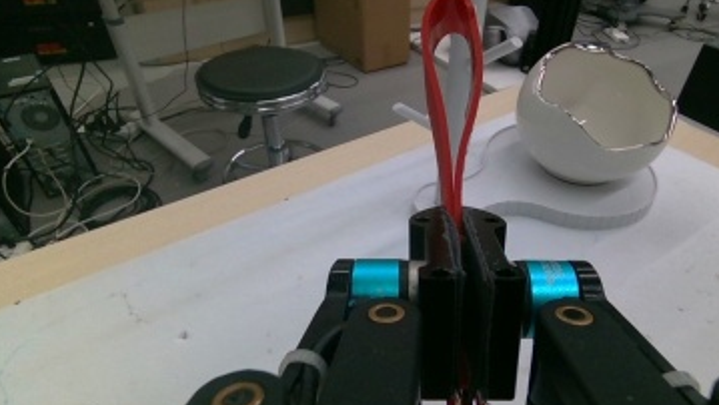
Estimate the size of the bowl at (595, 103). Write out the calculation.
Actual span: about 12.7 cm
Opposite edges: (521, 89), (664, 146)
Span in pixels = sqrt((664 - 521)^2 + (146 - 89)^2) = 154 px
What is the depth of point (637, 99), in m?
0.406
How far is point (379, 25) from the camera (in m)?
2.141
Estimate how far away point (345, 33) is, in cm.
226.5
